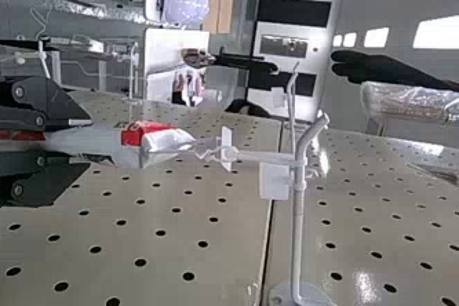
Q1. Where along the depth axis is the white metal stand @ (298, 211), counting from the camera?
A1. 125 mm

